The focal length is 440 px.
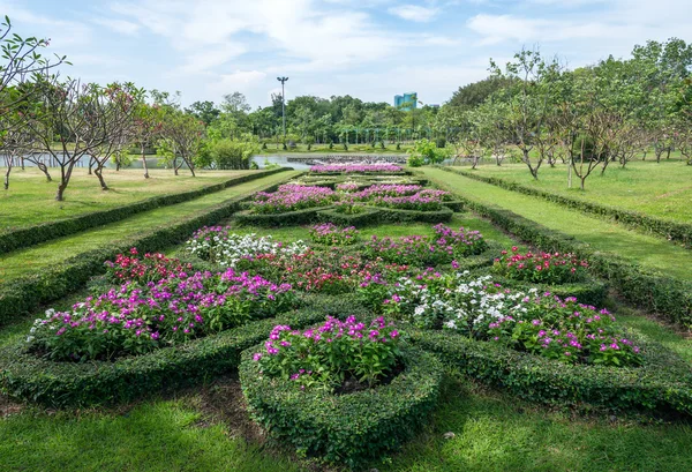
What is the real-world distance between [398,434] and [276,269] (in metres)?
3.50

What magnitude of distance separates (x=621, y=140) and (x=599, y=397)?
2279 centimetres

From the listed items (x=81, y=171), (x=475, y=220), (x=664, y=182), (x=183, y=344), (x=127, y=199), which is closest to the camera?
(x=183, y=344)

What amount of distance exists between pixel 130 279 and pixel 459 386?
446cm

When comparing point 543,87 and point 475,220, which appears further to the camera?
point 543,87

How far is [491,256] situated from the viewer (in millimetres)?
6926

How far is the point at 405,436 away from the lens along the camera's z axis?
3.10 meters

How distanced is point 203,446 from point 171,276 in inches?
118

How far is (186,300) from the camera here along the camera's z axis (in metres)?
4.80

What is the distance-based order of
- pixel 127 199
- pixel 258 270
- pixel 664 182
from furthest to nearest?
1. pixel 664 182
2. pixel 127 199
3. pixel 258 270

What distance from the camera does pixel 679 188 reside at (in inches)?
604

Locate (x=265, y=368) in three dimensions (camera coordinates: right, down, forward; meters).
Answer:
(-0.64, 1.06, 3.52)

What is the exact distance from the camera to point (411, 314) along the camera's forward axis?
476 cm

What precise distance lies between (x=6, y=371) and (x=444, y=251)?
5.52 metres

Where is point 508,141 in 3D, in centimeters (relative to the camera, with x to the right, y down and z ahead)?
(1078, -629, 2939)

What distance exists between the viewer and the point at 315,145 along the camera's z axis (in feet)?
226

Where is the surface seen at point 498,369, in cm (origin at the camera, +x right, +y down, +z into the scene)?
(127, 111, 366)

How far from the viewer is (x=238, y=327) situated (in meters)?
4.33

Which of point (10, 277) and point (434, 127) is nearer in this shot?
point (10, 277)

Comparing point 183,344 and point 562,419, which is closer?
point 562,419

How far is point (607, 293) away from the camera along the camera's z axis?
219 inches

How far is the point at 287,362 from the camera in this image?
11.5 ft

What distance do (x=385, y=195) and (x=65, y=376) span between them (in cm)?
1055
